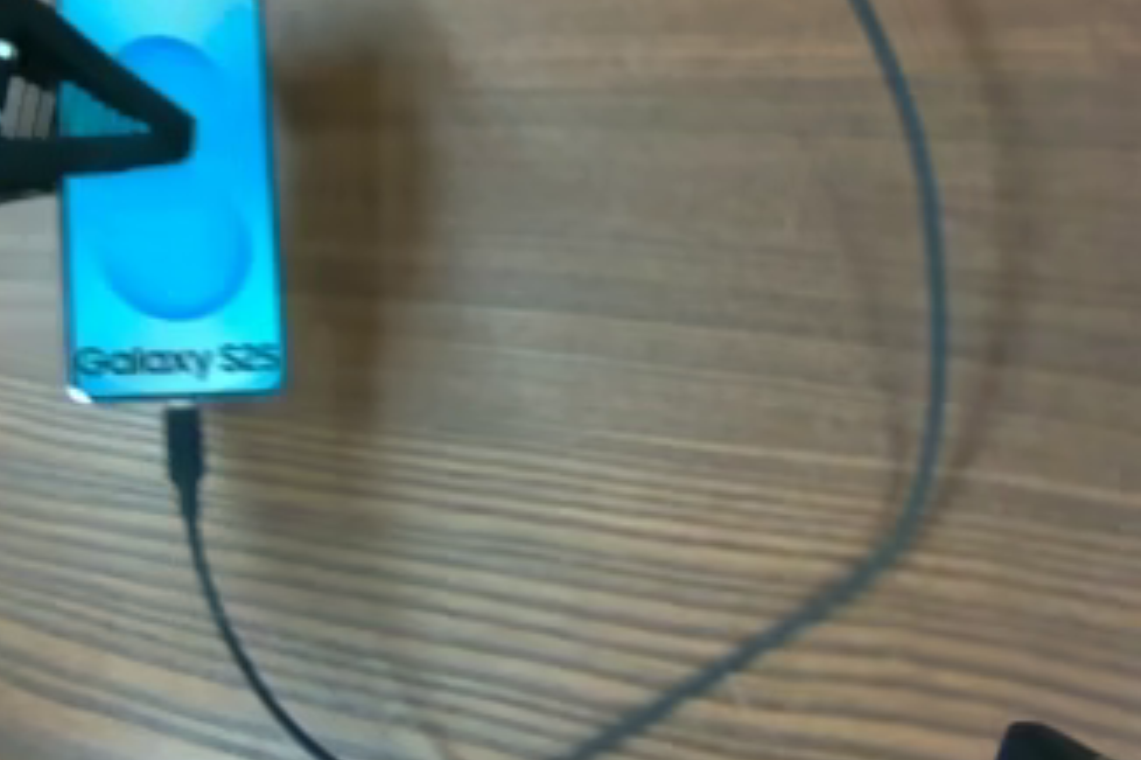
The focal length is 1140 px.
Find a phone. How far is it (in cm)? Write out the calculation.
Pixel: (162, 225)
Edge pixels: (63, 181), (270, 174)
Apparent span = √((270 - 63)² + (181 - 174)²) = 207 px
Actual span ≈ 6.5 cm
Depth = focal length · actual span / apparent span = 1140 · 6.5 / 207 = 35.8 cm
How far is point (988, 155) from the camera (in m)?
0.330
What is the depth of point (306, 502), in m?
0.401
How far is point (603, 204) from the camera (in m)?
0.375
